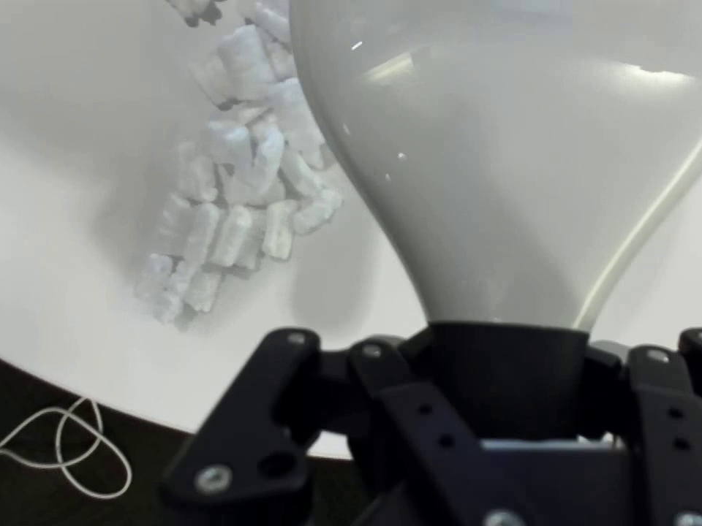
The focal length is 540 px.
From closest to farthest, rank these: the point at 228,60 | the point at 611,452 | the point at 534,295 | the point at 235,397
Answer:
1. the point at 611,452
2. the point at 235,397
3. the point at 534,295
4. the point at 228,60

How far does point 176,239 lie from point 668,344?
0.278 meters

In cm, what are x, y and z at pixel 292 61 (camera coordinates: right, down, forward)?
(-2.8, -9.6, 25.6)

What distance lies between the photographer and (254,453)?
9.1cm

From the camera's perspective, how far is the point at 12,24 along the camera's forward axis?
0.878 ft

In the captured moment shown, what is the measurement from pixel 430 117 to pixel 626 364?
0.077 metres

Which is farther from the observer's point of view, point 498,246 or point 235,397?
point 498,246

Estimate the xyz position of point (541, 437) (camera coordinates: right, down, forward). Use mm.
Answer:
(38, 35, 107)

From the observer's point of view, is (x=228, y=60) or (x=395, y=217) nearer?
(x=395, y=217)

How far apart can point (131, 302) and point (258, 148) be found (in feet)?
0.347

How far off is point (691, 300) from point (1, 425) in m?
1.248

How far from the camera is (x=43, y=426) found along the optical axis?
1104 mm

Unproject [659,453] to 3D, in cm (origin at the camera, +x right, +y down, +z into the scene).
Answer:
(4.7, 2.9, 8.1)

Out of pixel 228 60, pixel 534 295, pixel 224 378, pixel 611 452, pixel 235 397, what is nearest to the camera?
pixel 611 452

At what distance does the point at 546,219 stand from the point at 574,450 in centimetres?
6.4

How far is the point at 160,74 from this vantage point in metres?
0.269

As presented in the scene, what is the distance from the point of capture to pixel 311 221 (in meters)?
0.277

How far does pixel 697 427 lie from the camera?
8.7 cm

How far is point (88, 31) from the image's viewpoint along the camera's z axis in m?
0.267

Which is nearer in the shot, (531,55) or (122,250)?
(531,55)

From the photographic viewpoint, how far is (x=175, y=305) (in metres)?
0.278

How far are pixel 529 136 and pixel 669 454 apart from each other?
0.085m

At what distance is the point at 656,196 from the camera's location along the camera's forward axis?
0.139 metres
